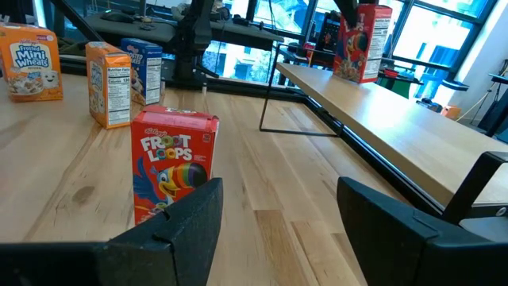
<question>Shift the hand to face the orange box at (108, 62): how much over and up or down? I need it in millimetres.</question>
<answer>237 mm to the left and 34 mm up, roughly.</answer>
<question>What's the lateral misalignment of the red box at (173, 134) relative to the jaws? I need it in millimetres.</question>
<answer>I'd say 87 mm to the left.</answer>
<question>what's the forward distance to the red box at (173, 134) from the fingertips along the tool axis
I need it in millimetres.</question>
<answer>It's 119 mm.</answer>
<question>Looking down the gripper's axis, how far ahead of the tips is the orange box at (108, 62)? I need it in millimetres.</question>
<answer>About 304 mm.</answer>
